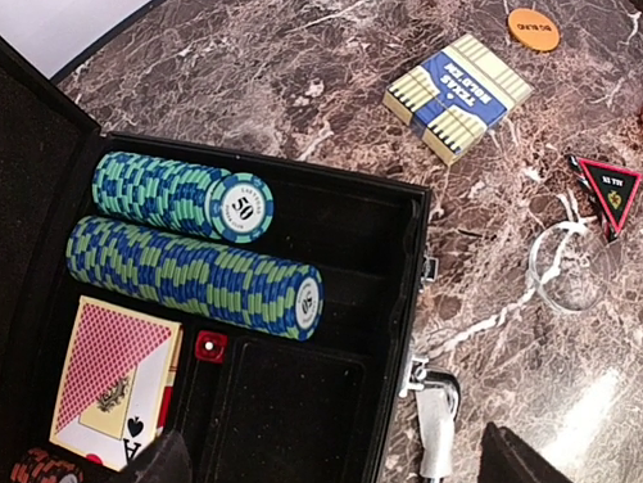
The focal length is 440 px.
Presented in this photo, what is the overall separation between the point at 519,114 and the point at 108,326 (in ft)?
1.012

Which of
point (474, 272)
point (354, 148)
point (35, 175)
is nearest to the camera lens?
point (35, 175)

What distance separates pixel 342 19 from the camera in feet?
1.052

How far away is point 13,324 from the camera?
8.17 inches

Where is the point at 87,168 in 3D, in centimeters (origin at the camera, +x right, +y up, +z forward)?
(-14.0, 4.2, 23.7)

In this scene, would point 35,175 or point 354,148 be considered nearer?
point 35,175

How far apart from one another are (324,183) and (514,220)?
0.128 meters

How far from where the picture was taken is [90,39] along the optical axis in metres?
0.321

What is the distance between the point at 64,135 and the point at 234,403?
189 millimetres

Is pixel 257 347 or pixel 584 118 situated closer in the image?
pixel 257 347

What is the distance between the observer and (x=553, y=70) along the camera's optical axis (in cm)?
31.0

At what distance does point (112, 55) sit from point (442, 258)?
0.299 m

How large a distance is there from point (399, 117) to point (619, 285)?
19.4 cm

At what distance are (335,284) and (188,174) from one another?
0.333 ft

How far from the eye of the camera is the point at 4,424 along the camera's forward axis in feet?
0.626

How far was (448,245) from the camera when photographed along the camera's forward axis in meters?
0.265

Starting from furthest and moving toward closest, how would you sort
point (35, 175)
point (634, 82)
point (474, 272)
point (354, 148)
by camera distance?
point (634, 82) > point (354, 148) > point (474, 272) > point (35, 175)

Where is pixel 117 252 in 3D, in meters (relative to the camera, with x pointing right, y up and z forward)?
(-0.107, -0.006, 0.216)

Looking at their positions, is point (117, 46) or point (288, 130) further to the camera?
point (117, 46)

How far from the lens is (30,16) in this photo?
0.846 ft

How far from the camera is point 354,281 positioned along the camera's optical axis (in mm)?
238

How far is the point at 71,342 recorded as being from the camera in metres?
0.220

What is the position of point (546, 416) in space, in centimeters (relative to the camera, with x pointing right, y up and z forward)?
(13.7, -10.9, 23.3)
